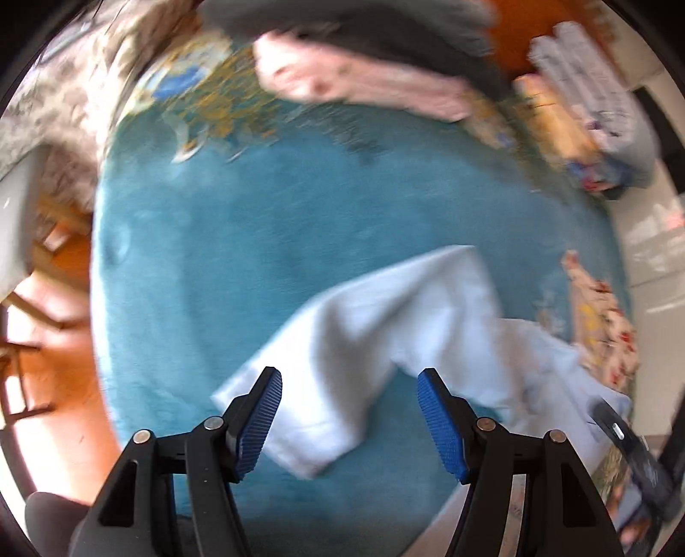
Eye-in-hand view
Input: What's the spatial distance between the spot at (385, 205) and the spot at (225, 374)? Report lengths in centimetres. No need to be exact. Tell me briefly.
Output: 18 centimetres or so.
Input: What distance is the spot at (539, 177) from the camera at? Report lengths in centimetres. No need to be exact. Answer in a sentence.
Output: I'd estimate 41 centimetres.
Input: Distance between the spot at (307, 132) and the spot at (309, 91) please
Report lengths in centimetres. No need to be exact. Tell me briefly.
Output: Roughly 6 centimetres.
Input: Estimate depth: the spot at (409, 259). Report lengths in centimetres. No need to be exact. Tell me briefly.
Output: Maybe 22 centimetres.
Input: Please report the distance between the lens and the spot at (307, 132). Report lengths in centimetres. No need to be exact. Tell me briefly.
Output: Around 20 centimetres.
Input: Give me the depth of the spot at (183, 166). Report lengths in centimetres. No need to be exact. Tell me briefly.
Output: About 15 centimetres.
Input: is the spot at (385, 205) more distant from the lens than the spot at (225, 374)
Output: Yes.
